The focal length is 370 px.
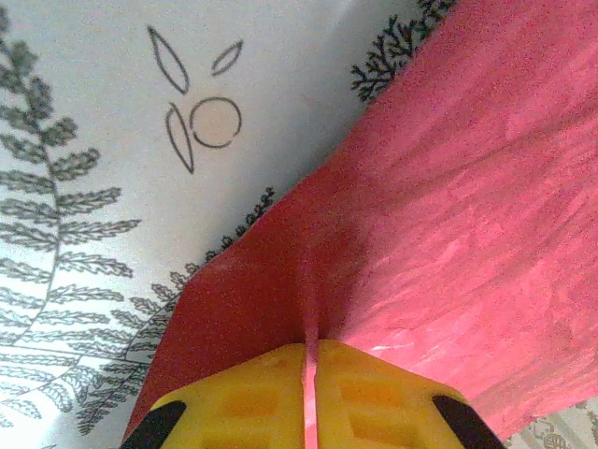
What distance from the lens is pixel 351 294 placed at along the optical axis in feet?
0.266

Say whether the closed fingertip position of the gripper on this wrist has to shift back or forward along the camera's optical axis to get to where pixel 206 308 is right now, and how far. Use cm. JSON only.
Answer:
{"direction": "back", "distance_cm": 2.3}

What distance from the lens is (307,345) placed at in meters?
0.084

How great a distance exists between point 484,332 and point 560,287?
26mm

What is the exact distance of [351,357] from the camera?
7.9 cm

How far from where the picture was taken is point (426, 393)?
0.064 metres

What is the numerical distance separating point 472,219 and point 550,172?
0.020 m

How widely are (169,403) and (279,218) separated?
0.038 m

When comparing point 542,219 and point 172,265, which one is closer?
point 172,265

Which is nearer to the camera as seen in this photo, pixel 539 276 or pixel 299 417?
pixel 299 417

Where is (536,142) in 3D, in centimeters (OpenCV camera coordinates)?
(4.6, -1.6, 7.1)

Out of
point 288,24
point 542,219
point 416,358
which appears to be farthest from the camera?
point 416,358

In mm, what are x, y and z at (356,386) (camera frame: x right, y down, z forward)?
(11, 31, 70)

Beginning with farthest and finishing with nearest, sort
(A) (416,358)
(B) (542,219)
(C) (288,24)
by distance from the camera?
(A) (416,358) → (B) (542,219) → (C) (288,24)

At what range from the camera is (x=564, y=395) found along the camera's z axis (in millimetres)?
167

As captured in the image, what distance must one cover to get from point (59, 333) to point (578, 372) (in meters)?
0.191

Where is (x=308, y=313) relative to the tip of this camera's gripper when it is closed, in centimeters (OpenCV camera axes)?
(0.0, -1.5, -1.4)

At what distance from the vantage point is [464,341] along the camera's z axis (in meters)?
0.113

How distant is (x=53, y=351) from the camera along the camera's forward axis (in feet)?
0.212

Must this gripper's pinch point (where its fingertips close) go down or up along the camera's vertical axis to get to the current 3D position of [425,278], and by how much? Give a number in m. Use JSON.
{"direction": "up", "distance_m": 0.022}

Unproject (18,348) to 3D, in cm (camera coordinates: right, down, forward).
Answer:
(-4.8, 2.1, 6.1)

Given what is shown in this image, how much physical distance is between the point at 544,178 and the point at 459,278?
0.030 meters

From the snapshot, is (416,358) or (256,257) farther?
(416,358)

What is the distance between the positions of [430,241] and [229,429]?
0.176 ft

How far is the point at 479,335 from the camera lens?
11.3cm

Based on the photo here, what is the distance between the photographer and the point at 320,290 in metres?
0.077

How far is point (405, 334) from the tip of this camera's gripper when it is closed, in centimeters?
2.7
